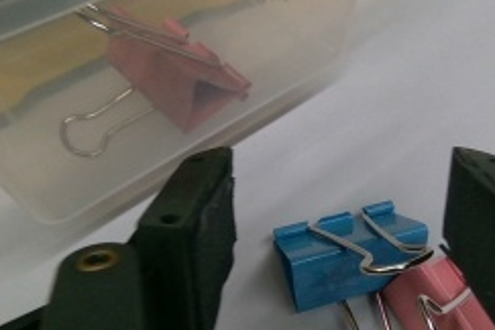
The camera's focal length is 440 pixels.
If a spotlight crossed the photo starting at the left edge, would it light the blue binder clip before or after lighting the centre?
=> after
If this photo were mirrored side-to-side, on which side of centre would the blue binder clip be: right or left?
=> left
